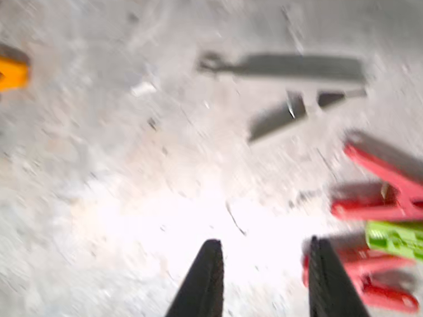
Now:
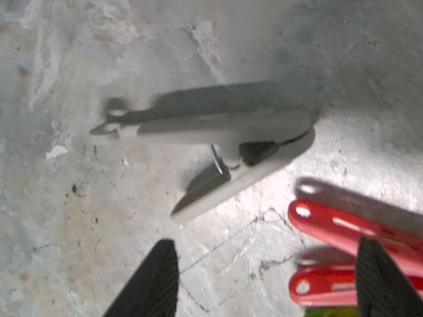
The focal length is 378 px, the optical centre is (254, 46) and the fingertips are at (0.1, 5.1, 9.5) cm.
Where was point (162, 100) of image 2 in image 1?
[251, 58]
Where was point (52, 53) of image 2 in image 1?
[165, 8]
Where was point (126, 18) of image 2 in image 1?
out of view
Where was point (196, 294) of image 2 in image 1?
[241, 220]
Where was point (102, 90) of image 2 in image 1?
[201, 43]
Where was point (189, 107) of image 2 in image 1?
[272, 66]
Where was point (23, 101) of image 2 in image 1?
[124, 42]
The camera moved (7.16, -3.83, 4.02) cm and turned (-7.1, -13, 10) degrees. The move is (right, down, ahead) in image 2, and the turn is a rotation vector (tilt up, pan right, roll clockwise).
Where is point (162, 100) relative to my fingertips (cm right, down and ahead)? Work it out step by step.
Same point in image 1: (251, 58)
Lens distortion: small
Without the rotation = (251, 58) rotated by (7.1, 13, -10) degrees = (336, 3)
Disparity in x = 336 − 162 = 174 px
Pixels from centre = 336 − 254 = 82 px
Depth = (focal length × move right − pixels from centre × move ahead) ÷ disparity = (378 × 7.16 − 82 × 4.02) ÷ 174 = (2706.48 − 329.64) ÷ 174 = 2376.84 ÷ 174 = 13.7 cm
Right of the camera ≈ -3.3 cm
Down from the camera ≈ 1.8 cm
Offset = (right, down, depth) − fingertips = (-3.3, 1.8, 13.7) − (0.1, 5.1, 9.5) = (-3.4, -3.3, 4.2) cm
If I closed now, would that point be between the fingertips? no
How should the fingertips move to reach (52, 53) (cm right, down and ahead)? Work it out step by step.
Same point in image 1: (165, 8)
Lens distortion: small
Without the rotation = (165, 8) rotated by (7.1, 13, -10) degrees = (242, -30)
Disparity in x = 242 − 52 = 190 px
Pixels from centre = 242 − 254 = -12 px
Depth = (focal length × move right − pixels from centre × move ahead) ÷ disparity = (378 × 7.16 − (-12) × 4.02) ÷ 190 = (2706.48 − (-48.24)) ÷ 190 = 2754.72 ÷ 190 = 14.5 cm
Right of the camera = (x − centre x) × depth ÷ focal length = (52 − 254) × 14.5 ÷ 378 = -7.7 cm
Down from the camera = (y − centre y) × depth ÷ focal length = (53 − 46) × 14.5 ÷ 378 = 0.3 cm
Offset = (right, down, depth) − fingertips = (-7.7, 0.3, 14.5) − (0.1, 5.1, 9.5) = (-7.8, -4.8, 5.0) cm
If I closed now, would that point be between the fingertips? no
